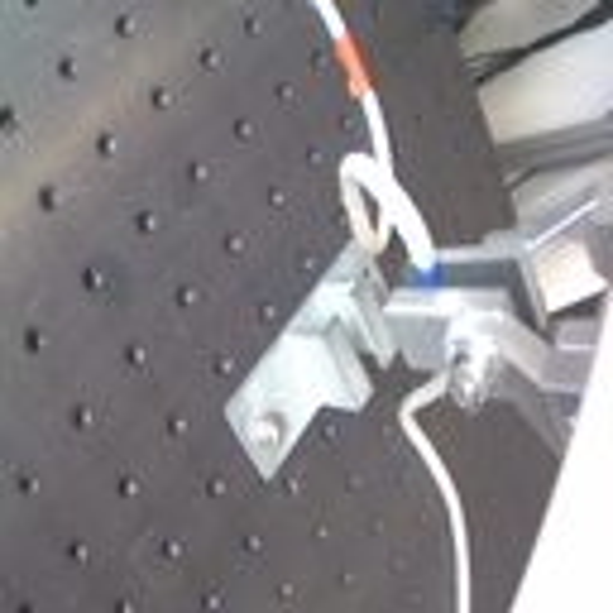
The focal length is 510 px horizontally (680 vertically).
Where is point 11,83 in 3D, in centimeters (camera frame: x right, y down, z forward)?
(-9.6, -5.6, 14.4)

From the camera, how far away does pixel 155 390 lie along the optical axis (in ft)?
0.572

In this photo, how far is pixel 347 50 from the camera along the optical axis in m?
0.224

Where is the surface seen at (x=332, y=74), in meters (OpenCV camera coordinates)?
(0.013, -0.081, 0.224)

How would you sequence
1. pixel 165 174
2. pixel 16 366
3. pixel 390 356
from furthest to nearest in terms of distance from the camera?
pixel 390 356 → pixel 165 174 → pixel 16 366

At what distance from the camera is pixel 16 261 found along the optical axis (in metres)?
0.146

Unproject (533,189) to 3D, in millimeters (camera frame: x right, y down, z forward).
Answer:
(502, -199, 1027)

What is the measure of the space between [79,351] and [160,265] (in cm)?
3.7

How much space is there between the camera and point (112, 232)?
16.5 centimetres

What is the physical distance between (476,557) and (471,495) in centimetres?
3.3

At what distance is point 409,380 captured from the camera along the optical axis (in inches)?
9.90

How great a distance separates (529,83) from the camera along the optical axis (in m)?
0.926

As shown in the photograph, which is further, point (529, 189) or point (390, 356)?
point (529, 189)

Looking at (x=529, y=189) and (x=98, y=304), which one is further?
(x=529, y=189)

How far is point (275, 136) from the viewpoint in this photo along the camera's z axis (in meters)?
0.205

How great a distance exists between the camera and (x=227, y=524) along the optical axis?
0.626 feet

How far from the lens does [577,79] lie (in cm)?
85.7

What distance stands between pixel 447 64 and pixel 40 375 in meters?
0.243

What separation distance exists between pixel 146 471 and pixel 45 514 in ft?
0.123

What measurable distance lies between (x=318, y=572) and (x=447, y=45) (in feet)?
0.742

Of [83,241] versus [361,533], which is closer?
[83,241]

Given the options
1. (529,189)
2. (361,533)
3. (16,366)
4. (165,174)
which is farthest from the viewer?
(529,189)

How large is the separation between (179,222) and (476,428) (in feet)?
0.650
